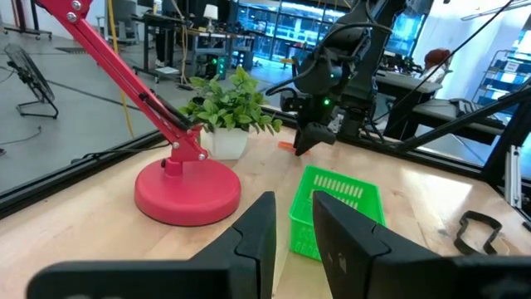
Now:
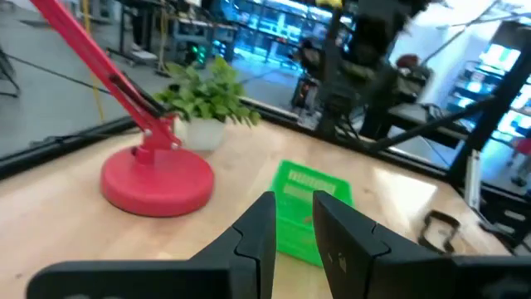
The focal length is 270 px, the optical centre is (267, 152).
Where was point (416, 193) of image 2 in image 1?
[450, 194]
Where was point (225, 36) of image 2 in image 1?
[243, 45]
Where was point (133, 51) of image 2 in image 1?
[157, 68]
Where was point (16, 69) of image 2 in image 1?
[54, 92]
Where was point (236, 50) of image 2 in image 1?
[254, 59]
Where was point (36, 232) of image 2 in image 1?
[79, 243]
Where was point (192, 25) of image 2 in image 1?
[210, 38]
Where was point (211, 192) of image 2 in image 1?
[239, 200]
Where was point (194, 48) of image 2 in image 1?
[214, 60]
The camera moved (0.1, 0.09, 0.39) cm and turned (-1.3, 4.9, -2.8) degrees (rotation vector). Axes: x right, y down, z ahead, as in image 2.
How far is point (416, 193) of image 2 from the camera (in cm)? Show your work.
Same point in image 1: (450, 194)
Lens distortion: small
Corrected for the turn = (450, 194) rotated by (1.3, -4.9, 2.8) degrees = (416, 194)
Disparity in y = 194 − 193 = 1 px, too small to triangulate
Depth ≈ 59.2 cm
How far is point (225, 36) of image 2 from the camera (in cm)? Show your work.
Same point in image 1: (243, 45)
Lens distortion: small
Corrected for the turn = (243, 45) rotated by (1.3, -4.9, 2.8) degrees = (225, 35)
Disparity in y = 35 − 36 = -1 px, too small to triangulate
Depth ≈ 459.7 cm
